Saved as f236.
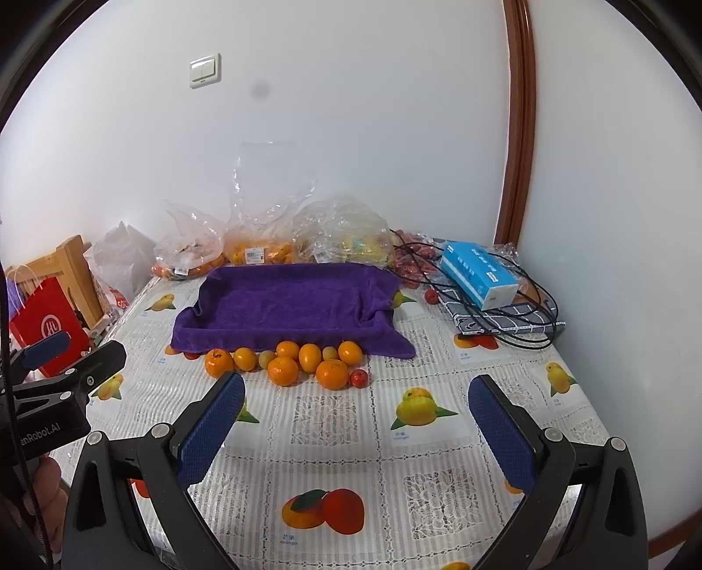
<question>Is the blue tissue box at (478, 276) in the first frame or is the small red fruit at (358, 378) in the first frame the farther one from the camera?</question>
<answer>blue tissue box</answer>
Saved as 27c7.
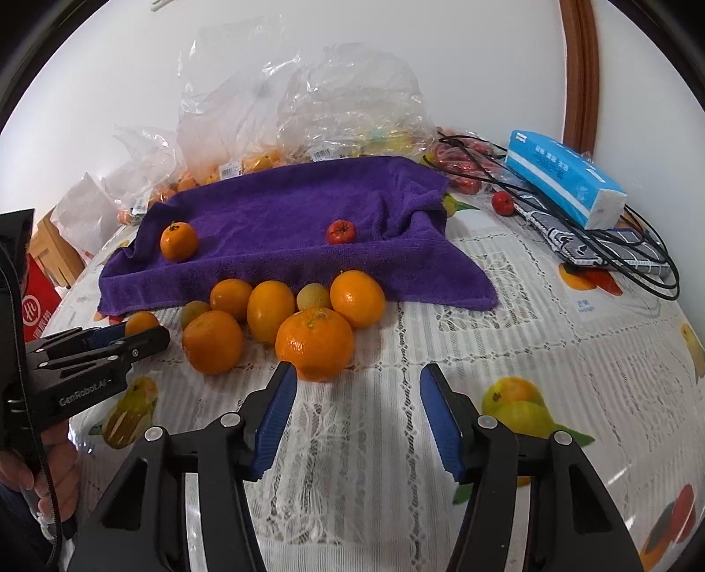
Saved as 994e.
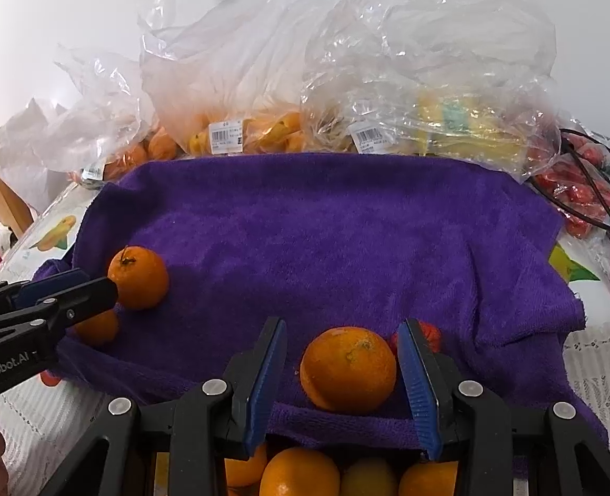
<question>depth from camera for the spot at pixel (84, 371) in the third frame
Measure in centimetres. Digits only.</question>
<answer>14.7</answer>
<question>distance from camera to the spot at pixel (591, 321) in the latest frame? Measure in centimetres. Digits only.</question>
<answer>14.0</answer>
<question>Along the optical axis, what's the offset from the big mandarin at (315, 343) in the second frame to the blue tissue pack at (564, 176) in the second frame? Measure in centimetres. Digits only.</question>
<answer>7.7</answer>
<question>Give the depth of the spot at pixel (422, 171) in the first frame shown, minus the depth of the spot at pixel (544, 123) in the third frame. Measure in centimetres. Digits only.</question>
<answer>44.6</answer>
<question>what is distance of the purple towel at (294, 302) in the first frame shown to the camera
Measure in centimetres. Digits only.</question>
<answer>49.1</answer>
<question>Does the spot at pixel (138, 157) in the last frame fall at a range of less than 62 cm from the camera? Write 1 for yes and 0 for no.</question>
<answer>1</answer>
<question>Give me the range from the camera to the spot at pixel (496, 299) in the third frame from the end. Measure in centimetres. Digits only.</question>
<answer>44.5</answer>
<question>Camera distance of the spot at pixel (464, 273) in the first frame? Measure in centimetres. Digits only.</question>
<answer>48.4</answer>
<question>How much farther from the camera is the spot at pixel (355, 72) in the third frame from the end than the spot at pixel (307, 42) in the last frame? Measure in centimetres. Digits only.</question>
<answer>22.5</answer>
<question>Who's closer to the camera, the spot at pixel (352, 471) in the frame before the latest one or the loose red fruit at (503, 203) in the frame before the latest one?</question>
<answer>spot at pixel (352, 471) in the frame before the latest one</answer>
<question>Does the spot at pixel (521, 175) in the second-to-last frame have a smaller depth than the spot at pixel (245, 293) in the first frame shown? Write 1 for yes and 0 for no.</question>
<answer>1</answer>
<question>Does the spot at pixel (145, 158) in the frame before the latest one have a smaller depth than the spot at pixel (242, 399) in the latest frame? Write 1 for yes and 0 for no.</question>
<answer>0</answer>
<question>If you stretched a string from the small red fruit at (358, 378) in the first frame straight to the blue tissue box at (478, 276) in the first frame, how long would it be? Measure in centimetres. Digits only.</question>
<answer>28.1</answer>
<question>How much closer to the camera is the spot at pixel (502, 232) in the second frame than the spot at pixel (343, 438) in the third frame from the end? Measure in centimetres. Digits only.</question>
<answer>5.5</answer>
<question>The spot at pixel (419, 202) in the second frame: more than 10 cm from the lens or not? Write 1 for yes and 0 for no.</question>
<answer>1</answer>
